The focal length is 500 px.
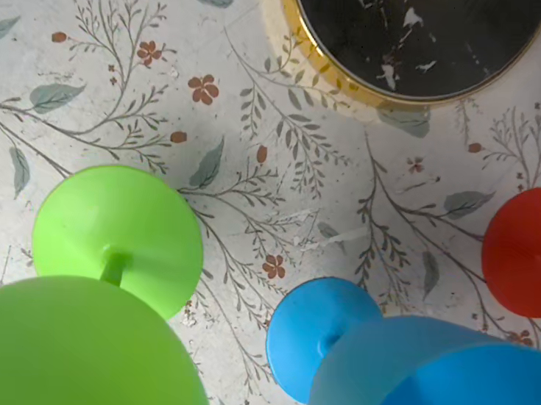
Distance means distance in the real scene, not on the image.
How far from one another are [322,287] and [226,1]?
164 millimetres

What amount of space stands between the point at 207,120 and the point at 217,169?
1.06 inches

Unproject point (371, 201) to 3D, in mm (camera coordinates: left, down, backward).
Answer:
(-58, 1, -306)

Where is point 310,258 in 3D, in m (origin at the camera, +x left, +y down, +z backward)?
(-0.022, 0.033, -0.299)

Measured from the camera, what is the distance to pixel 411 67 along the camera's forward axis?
291 millimetres

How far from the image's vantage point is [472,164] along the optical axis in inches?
12.49

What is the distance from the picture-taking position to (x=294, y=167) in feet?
0.98

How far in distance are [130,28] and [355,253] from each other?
0.18 meters

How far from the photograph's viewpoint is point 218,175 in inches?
11.48

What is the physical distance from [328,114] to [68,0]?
0.16 meters

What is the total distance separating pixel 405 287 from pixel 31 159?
0.23 meters

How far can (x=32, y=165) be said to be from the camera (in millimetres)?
275

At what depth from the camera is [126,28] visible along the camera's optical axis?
28.5 centimetres

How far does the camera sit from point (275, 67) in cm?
29.8

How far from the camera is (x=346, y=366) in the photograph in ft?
0.55

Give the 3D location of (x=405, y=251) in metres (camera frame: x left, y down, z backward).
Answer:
(-0.080, 0.030, -0.309)

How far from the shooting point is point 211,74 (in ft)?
0.96

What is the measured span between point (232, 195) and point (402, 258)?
0.361 feet
